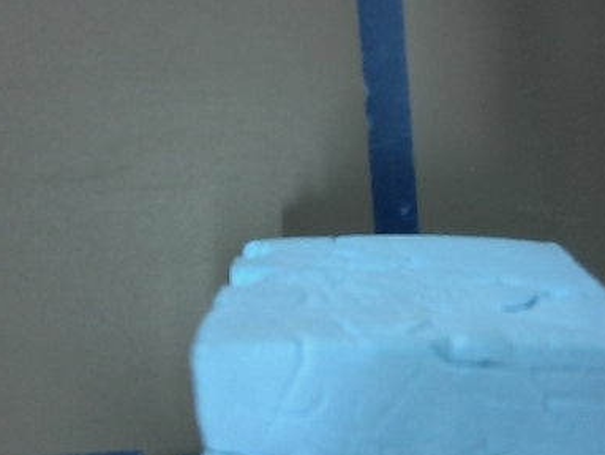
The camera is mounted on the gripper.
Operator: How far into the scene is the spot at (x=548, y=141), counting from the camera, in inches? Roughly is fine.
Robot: Its depth is about 6 inches.
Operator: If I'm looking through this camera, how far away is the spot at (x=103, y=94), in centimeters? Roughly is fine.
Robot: 17 centimeters or so.
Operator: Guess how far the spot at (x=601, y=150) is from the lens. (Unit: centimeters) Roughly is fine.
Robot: Somewhere near 16 centimeters.
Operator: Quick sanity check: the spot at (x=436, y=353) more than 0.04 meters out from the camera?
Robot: yes
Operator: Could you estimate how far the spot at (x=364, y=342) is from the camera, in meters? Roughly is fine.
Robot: The depth is 0.10 meters.
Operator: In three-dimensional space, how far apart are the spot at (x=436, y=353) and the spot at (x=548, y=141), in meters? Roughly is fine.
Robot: The distance is about 0.08 meters.
